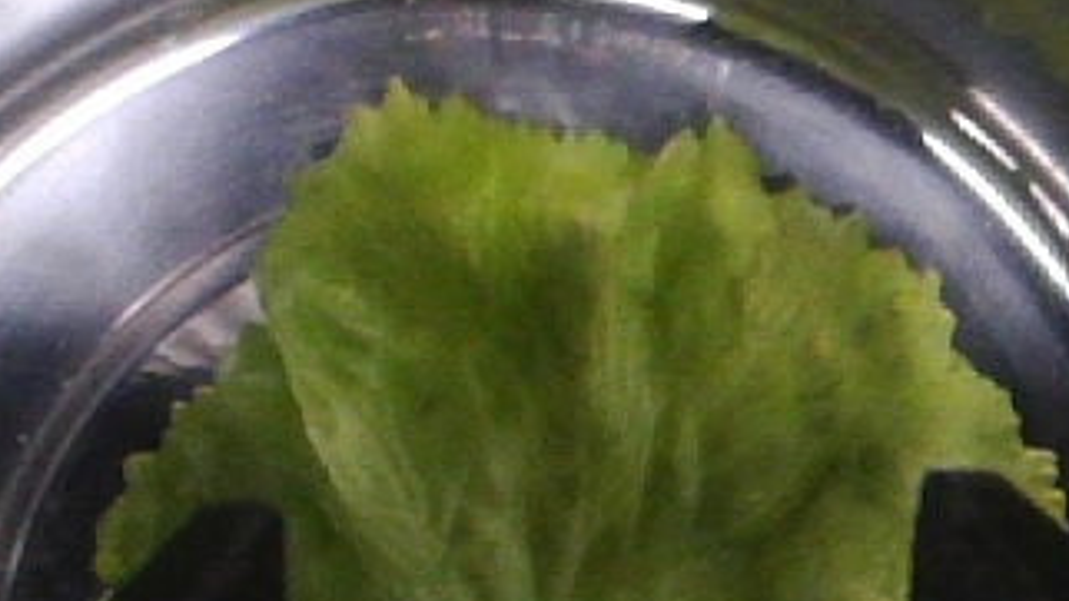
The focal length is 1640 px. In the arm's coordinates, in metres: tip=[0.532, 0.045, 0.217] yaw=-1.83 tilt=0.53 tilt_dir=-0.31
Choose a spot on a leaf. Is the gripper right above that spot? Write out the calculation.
Leaf: pixel (595, 416)
Spot straight below the gripper: (572, 556)
Gap right in the picture ≈ 0.002 m
Gap up in the picture ≈ 0.013 m
Picture right, in the arm's axes = (cos(yaw), sin(yaw)) = (cos(-1.83), sin(-1.83)) = (-0.256, -0.967)
Picture up, in the arm's axes = (-sin(yaw), cos(yaw)) = (0.967, -0.256)
Move = gap right * picture right + gap up * picture up = 0.002 * (-0.256, -0.967) + 0.013 * (0.967, -0.256) = (0.012, -0.005) m
Target = tip + move = (0.532, 0.045) + (0.012, -0.005) = (0.544, 0.040) m
Distance to move = sqrt(0.012^2 + (-0.005)^2) = 0.013 m
Lined up (within 0.02 m)? 0.013 < 0.02, so yes
